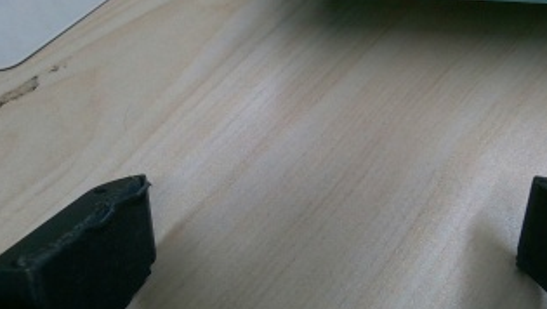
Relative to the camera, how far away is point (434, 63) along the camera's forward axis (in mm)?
123

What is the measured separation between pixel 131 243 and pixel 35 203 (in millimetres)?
50

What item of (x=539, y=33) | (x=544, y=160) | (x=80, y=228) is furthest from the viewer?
(x=539, y=33)

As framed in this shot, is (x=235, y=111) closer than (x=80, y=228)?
No

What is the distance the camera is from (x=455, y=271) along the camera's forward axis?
91 millimetres

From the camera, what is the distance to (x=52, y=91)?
127 mm

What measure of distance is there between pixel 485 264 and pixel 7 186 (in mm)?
132

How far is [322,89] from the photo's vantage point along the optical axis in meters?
0.12

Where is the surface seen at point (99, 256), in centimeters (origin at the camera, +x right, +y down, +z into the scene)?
(-2.9, 1.7, 6.6)

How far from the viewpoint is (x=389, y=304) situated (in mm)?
89

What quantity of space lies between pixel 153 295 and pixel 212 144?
0.144 feet

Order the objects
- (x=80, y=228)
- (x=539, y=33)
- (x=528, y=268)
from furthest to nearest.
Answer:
(x=539, y=33) → (x=528, y=268) → (x=80, y=228)

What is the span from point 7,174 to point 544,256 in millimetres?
139

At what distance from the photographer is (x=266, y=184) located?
10.6 cm

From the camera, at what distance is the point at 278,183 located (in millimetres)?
106

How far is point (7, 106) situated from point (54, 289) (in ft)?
0.30

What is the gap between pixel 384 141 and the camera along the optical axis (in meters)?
0.11

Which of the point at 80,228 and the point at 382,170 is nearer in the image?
the point at 80,228

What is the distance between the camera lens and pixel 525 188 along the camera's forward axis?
0.10 meters

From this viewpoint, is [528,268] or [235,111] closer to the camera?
[528,268]

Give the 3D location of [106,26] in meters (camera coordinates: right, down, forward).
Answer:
(-0.059, -0.045, 0.139)

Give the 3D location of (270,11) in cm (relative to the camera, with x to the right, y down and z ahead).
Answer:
(-0.1, -5.2, 13.8)

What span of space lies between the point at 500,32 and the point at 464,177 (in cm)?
6.1
